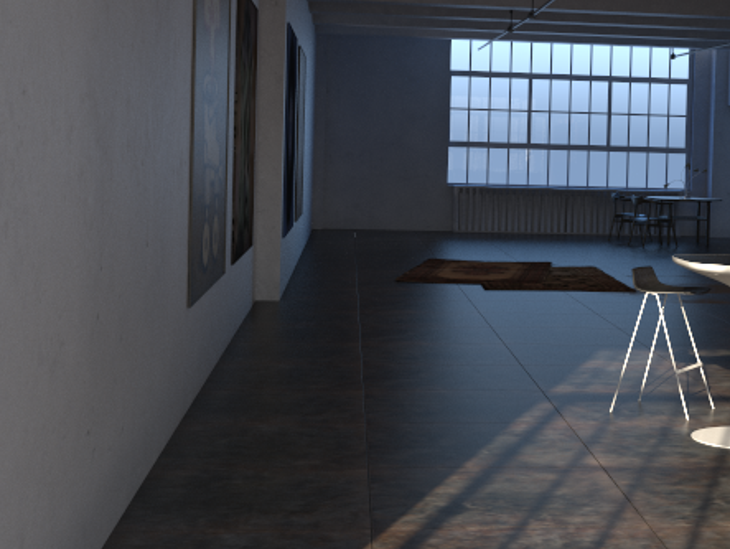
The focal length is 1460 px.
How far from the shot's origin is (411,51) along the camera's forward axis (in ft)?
88.5

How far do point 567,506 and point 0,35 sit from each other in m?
3.34

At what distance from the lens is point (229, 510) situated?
6080 millimetres

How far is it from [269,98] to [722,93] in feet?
48.5

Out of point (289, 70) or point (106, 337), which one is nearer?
point (106, 337)

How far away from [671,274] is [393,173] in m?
9.76

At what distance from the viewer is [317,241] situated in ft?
76.8

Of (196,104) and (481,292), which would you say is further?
(481,292)

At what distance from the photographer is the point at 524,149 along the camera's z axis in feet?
89.5

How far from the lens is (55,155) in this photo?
444cm

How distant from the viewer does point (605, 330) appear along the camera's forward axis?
40.1ft

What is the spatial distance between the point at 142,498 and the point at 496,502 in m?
1.47

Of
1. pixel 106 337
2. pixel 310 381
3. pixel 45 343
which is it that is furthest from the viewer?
pixel 310 381

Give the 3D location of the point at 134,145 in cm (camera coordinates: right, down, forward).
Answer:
(-91, -52, 602)

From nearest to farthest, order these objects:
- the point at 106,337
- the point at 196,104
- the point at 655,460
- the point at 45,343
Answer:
the point at 45,343 < the point at 106,337 < the point at 655,460 < the point at 196,104

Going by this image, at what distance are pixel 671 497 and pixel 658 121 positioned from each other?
856 inches

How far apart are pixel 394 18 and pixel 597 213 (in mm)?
6096

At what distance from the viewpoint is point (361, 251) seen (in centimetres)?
2134

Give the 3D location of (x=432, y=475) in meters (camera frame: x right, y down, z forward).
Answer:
(0.31, 0.91, 6.70)

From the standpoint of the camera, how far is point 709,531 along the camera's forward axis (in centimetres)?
569

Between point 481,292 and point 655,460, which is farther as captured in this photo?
point 481,292

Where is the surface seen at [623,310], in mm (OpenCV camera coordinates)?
(2468, 353, 13808)

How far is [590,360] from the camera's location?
34.3 feet
